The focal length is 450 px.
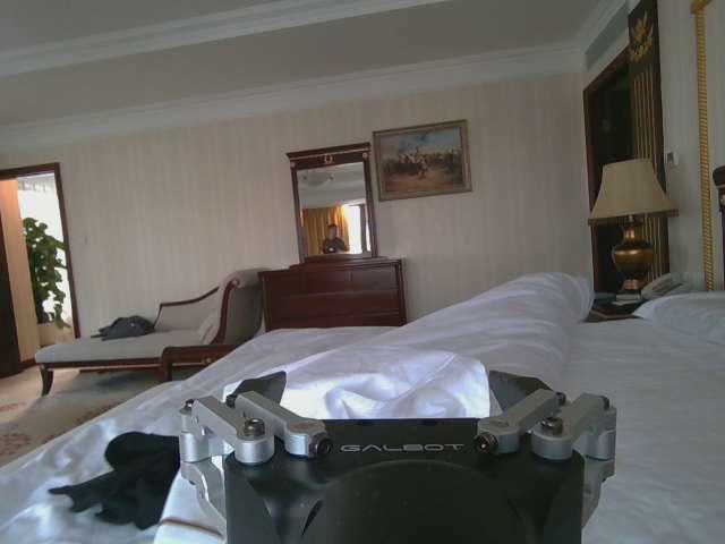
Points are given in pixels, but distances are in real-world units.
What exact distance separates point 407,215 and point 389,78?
117.7cm

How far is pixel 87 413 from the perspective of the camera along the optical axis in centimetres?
310.3

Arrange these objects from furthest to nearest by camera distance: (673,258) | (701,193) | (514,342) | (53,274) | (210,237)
(53,274) > (210,237) > (673,258) > (701,193) > (514,342)

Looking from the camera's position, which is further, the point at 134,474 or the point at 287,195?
the point at 287,195

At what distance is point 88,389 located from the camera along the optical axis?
3.721 m

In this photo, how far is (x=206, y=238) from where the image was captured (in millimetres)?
4149

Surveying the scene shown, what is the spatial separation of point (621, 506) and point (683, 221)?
2.222 meters

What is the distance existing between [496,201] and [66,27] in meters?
3.327

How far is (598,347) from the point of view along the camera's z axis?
4.904ft

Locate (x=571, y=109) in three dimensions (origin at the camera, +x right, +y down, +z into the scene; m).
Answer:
(1.698, -1.376, 3.616)

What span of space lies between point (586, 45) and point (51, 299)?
594.0 cm

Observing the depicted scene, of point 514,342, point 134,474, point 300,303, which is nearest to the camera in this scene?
point 134,474

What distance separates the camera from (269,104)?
3968mm

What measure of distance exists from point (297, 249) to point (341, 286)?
73.9 cm

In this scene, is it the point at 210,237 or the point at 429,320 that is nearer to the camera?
the point at 429,320

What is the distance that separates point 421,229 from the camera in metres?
3.861

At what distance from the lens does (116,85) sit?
3.583 metres

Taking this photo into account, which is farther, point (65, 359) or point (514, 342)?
point (65, 359)

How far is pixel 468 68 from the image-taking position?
3703 millimetres

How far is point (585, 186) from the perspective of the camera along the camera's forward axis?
3.643 m

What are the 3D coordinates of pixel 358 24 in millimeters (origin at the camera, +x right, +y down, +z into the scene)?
(-32, -1703, 2978)

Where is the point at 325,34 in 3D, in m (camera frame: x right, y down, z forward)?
(-0.261, -1.687, 3.076)

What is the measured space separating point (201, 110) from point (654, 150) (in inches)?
141.29
